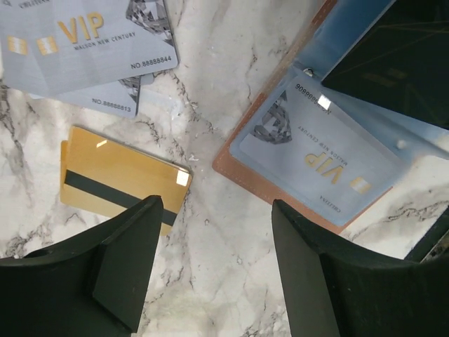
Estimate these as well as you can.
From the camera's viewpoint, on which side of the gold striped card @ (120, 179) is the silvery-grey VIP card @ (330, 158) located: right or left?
right
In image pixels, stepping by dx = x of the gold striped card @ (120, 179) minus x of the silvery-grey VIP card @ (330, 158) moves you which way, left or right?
left
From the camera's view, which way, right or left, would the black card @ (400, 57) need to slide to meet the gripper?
left
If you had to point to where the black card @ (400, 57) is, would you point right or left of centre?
right
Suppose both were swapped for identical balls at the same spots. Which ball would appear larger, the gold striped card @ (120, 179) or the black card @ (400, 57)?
the black card
